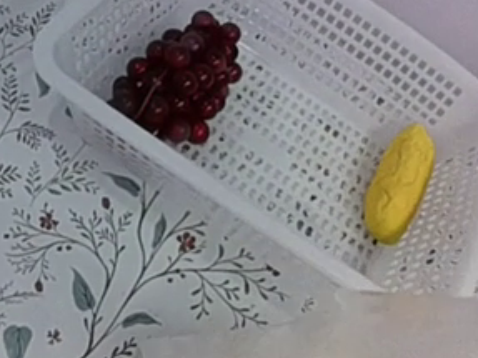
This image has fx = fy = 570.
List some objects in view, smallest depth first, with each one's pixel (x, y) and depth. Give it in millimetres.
red grape bunch: [184, 80]; 419 mm
yellow object: [397, 190]; 450 mm

